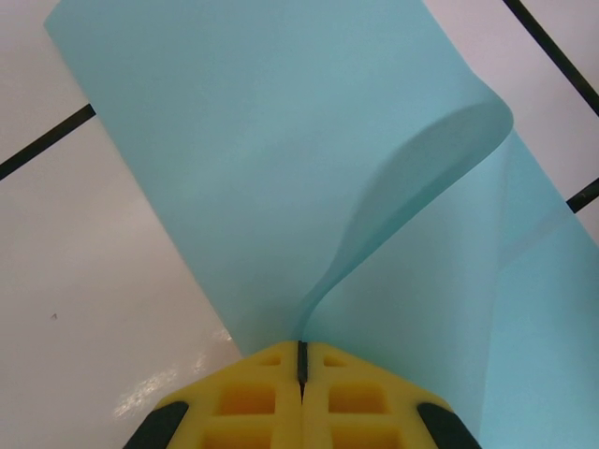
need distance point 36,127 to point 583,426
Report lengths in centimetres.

about 16.8 cm

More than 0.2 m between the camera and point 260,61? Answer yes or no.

no

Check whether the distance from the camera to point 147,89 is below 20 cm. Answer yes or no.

yes

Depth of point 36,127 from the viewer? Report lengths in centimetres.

about 10.4 cm

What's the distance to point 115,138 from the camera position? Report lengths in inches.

about 4.1 in

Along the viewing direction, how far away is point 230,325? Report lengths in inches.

about 3.9 in

